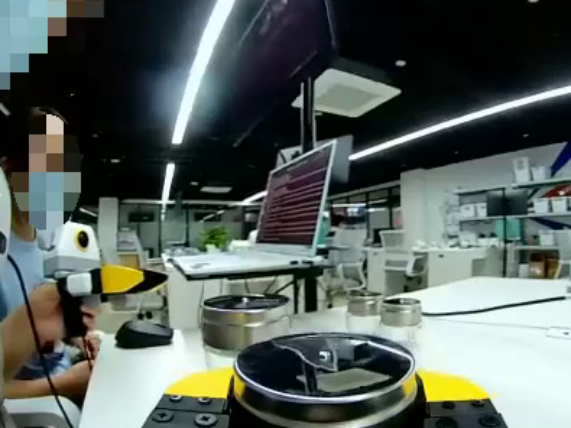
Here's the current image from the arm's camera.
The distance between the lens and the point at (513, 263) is 12 feet.
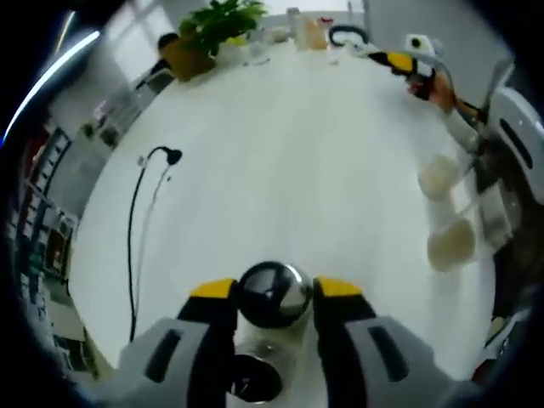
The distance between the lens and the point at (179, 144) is 1 foot.
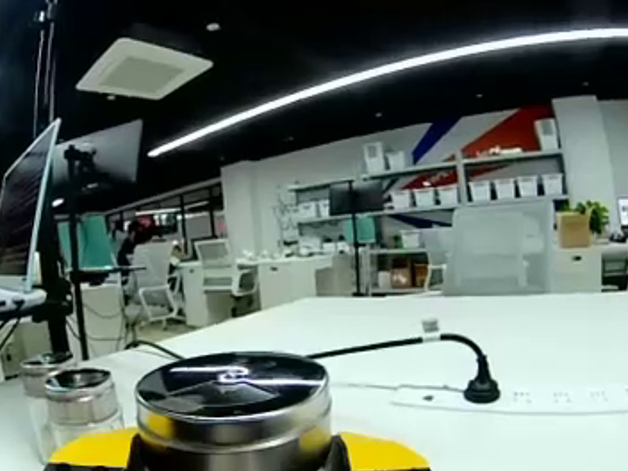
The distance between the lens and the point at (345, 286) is 14 feet.
